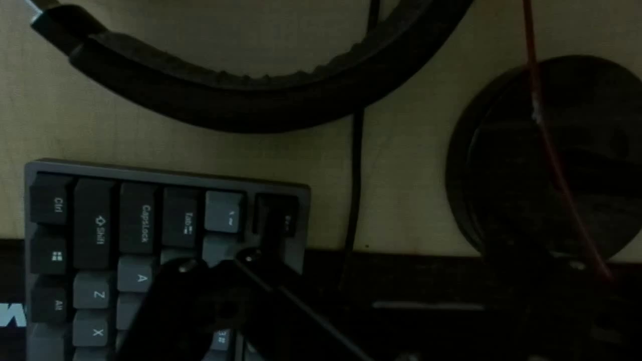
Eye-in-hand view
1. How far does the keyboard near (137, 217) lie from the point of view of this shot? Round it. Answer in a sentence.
From the lens, the keyboard near (137, 217) is about 16 cm away.
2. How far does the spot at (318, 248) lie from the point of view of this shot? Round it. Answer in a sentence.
From the lens, the spot at (318, 248) is about 21 cm away.
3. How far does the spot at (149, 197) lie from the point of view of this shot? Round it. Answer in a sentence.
From the lens, the spot at (149, 197) is about 16 cm away.
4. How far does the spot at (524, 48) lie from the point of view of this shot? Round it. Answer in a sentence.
From the lens, the spot at (524, 48) is about 20 cm away.
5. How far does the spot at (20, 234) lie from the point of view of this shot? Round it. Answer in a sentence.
From the lens, the spot at (20, 234) is about 19 cm away.
